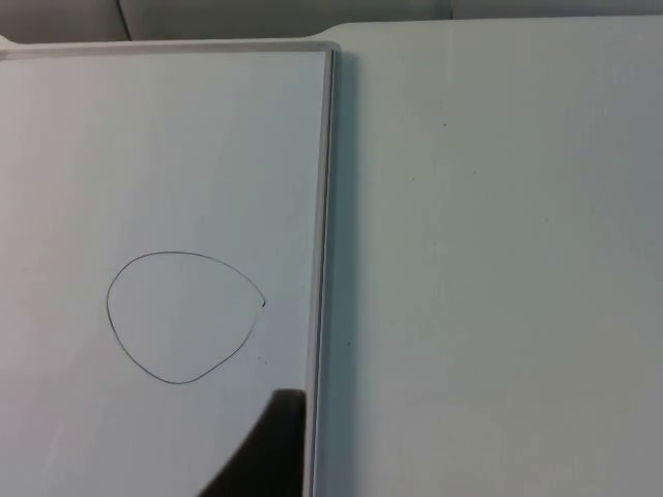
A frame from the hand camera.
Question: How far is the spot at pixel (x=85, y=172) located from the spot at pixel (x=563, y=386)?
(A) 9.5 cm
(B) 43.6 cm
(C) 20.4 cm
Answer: B

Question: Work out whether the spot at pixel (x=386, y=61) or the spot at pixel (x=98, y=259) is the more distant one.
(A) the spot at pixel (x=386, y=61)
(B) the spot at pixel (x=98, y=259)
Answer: A

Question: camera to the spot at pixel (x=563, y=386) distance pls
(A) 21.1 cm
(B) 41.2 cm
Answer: B

